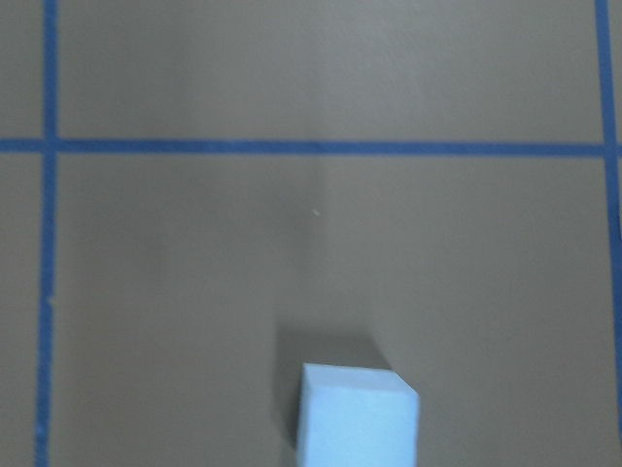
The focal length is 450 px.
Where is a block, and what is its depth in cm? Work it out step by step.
Location: (360, 413)
Edge pixels: (301, 415), (417, 421)
Size in the image = √((417 - 301)² + (421 - 415)²) = 116 px
Real size ≈ 6.6 cm
Depth = focal length · real size / size in the image = 450 · 6.6 / 116 = 25.6 cm
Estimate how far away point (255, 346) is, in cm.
30.5
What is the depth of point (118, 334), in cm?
30.2
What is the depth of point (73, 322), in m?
0.300
